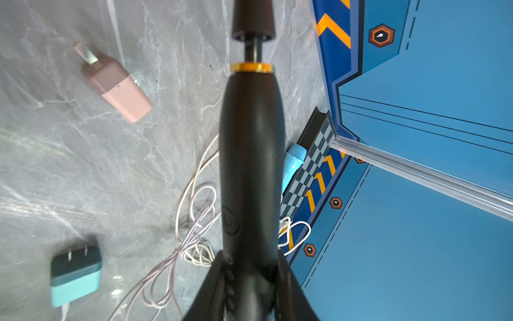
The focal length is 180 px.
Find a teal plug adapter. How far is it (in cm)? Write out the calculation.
Position in the image: (75, 268)
Edges: (69, 253), (80, 297)
Apparent size = √((80 - 69)² + (297 - 253)²) = 45 px
True size ≈ 5.0 cm
Distance from the camera = focal length × true size / apparent size = 180 × 5.0 / 45 = 20.0 cm
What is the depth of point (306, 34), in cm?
35.2
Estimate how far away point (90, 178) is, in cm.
19.3
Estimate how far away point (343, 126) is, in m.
0.689
